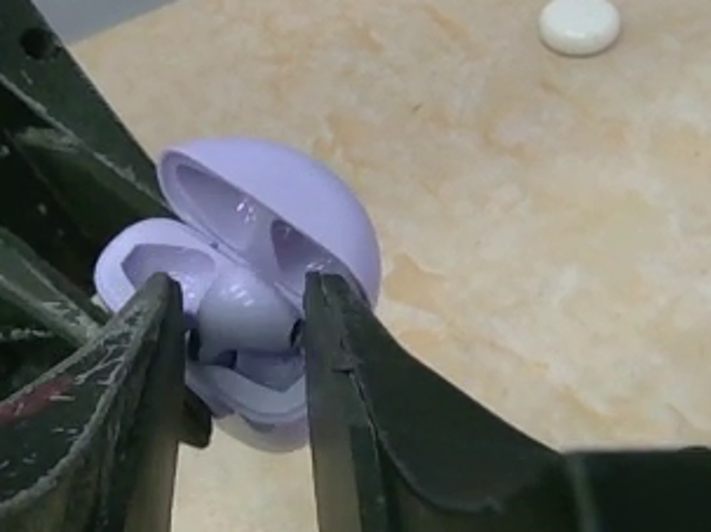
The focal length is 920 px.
### please estimate depth for point (87,329)
Reply in plain English.
The distance from the camera to point (87,329) is 15.9 centimeters.

### Which is closer to where the photo was taken from, point (592,5) or point (627,301)? Reply in plain English.
In the comparison between point (592,5) and point (627,301), the closer to the camera is point (627,301).

### Guess how far point (592,207) is from the lens. Reply in plain English.
The range from the camera to point (592,207) is 50.6 centimeters.

### Less than 24 centimeters from the camera: is that where point (362,362) is?
yes

### Depth to point (623,247), please. Reply in plain English.
The camera depth at point (623,247) is 48.7 centimeters.

